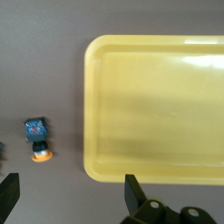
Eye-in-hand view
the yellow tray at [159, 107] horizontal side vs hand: right
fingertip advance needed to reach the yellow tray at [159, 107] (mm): 176
